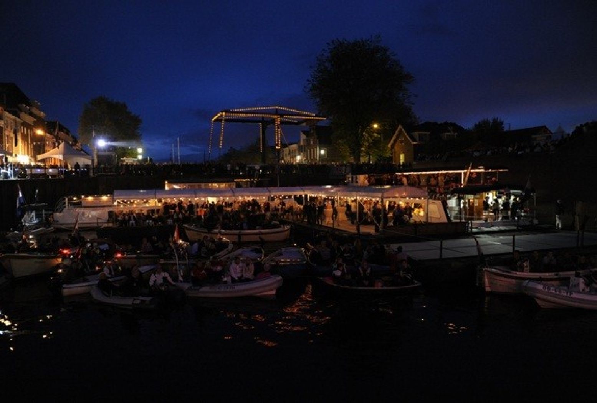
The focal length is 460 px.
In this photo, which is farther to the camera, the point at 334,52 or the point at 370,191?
the point at 334,52

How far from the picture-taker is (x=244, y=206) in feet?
125

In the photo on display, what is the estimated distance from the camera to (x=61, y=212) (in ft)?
125

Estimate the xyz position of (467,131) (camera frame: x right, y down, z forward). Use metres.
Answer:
(24.88, -10.40, 68.31)

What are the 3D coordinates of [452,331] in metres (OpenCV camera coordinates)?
(5.37, 4.55, 16.19)

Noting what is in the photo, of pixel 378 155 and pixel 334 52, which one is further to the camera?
pixel 378 155

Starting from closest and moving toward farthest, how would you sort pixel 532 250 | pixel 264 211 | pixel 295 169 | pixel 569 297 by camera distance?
pixel 569 297 → pixel 532 250 → pixel 264 211 → pixel 295 169

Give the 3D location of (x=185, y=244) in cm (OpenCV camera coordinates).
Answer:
(-627, 240, 2570)

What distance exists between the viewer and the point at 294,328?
653 inches

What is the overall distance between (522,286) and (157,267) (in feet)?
50.0

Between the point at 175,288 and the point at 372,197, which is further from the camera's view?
the point at 372,197

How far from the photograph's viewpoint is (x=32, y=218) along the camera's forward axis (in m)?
38.0

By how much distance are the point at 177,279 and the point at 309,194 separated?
67.5 ft

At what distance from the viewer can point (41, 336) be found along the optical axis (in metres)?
15.9

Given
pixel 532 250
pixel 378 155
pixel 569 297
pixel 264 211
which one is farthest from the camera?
pixel 378 155

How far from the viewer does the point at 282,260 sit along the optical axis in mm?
23141

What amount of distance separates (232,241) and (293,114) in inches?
675

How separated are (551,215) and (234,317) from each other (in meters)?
26.4

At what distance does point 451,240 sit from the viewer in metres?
26.8

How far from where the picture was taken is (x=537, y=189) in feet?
122

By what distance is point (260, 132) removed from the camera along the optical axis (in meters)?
46.6

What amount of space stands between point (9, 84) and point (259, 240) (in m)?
52.4

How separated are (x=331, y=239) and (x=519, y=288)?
9103 millimetres
